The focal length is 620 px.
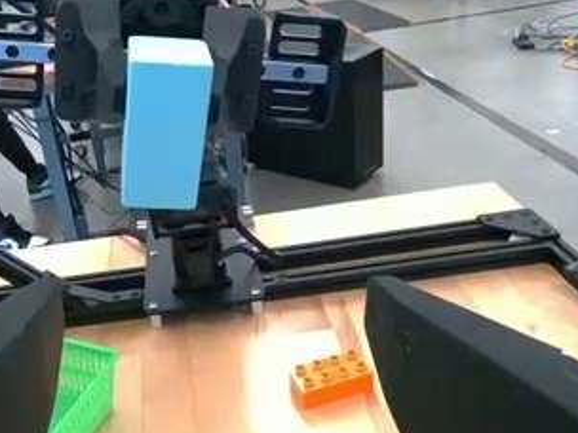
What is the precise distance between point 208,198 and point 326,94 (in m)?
0.281

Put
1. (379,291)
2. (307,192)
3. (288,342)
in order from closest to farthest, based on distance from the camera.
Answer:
(379,291), (288,342), (307,192)

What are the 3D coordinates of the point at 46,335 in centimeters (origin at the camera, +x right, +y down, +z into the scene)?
(-3.6, 1.8, 8.6)

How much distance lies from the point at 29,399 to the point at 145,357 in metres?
0.527

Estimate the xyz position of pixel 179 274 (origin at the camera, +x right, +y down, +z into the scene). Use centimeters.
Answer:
(-11.7, 6.1, 64.5)

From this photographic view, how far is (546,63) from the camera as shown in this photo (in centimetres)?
397.0

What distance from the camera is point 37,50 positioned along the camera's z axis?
1.001 ft

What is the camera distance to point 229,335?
610 millimetres

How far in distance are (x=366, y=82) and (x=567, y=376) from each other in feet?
8.149

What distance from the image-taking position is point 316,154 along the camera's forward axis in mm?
2596

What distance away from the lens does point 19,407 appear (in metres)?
0.076

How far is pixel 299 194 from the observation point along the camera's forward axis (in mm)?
2559

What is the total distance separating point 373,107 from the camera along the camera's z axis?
2577 mm

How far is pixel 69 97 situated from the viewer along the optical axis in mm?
274

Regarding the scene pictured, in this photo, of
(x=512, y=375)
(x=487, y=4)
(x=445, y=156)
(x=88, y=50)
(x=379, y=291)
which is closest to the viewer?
(x=512, y=375)

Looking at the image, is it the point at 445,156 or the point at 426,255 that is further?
the point at 445,156

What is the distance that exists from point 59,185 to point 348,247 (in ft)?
4.504

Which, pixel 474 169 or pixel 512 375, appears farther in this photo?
pixel 474 169

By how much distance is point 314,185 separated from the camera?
2625mm

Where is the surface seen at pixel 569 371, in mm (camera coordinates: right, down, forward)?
(31, 18, 78)

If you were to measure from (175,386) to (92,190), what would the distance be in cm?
201.4

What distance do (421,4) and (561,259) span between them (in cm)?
513.4

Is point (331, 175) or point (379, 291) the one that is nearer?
point (379, 291)
